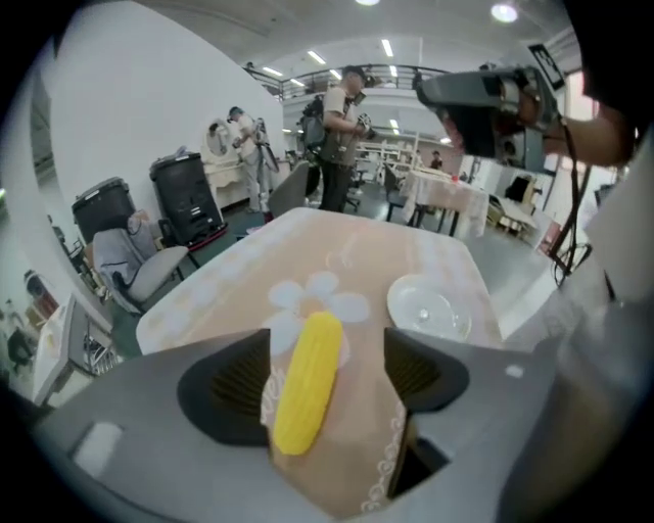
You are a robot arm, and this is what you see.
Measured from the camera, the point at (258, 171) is 2.0 m away.
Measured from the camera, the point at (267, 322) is 0.2 m away.
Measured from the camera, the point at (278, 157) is 2.9 m away.
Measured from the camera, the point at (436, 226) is 2.1 m away.
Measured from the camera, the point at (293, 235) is 0.4 m away.
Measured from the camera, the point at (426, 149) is 4.0 m away.
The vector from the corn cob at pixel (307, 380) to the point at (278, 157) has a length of 3.7 m.
